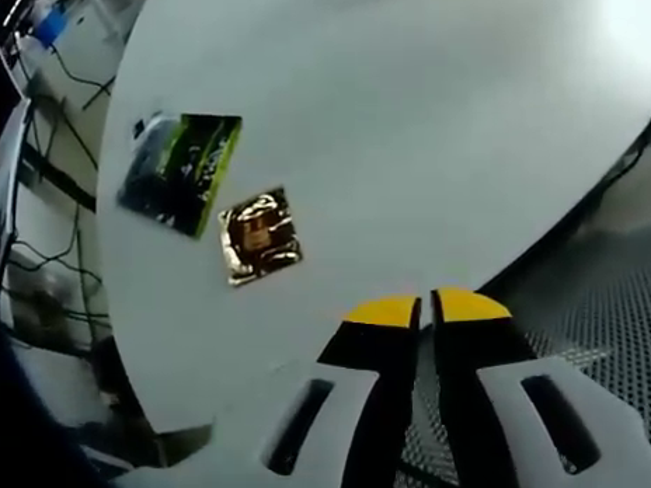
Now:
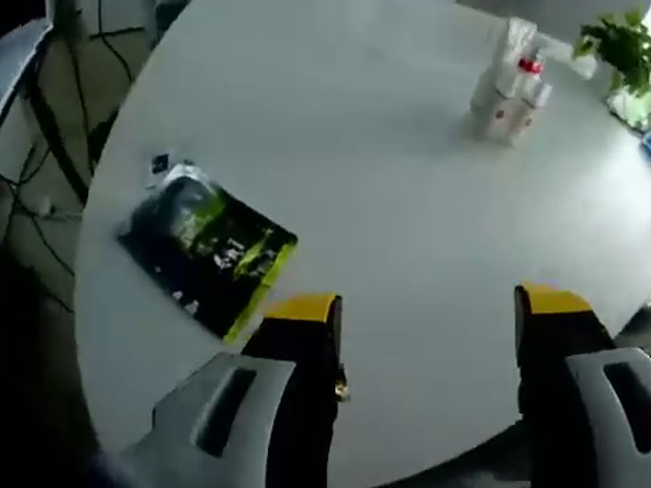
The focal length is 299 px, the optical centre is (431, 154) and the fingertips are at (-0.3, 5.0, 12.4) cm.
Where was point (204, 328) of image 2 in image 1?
[181, 234]
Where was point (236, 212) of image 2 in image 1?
[196, 124]
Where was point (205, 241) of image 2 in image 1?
[174, 160]
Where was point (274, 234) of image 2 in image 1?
[224, 125]
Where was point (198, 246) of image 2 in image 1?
[169, 167]
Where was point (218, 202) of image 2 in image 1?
[181, 125]
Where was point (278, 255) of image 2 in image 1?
[229, 139]
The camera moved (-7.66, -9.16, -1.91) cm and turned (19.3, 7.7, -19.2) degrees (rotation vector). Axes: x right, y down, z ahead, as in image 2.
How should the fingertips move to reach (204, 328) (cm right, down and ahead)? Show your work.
In image 1: (181, 234)
Lens distortion: too large to triangulate
Estimated depth ≈ 14.6 cm
Right of the camera ≈ -17.1 cm
Down from the camera ≈ 13.1 cm
From the fingertips = (right, down, depth) - fingertips = (-17.1, 13.1, 14.6) - (-0.3, 5.0, 12.4) = (-16.8, 8.1, 2.2) cm
Between the fingers? no
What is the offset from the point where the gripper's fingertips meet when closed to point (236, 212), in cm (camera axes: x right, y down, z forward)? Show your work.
In image 1: (196, 124)
Lens distortion: too large to triangulate
Estimated depth ≈ 22.4 cm
Right of the camera ≈ -17.6 cm
Down from the camera ≈ 5.2 cm
From the fingertips = (right, down, depth) - fingertips = (-17.6, 5.2, 22.4) - (-0.3, 5.0, 12.4) = (-17.3, 0.2, 10.0) cm
Between the fingers? no
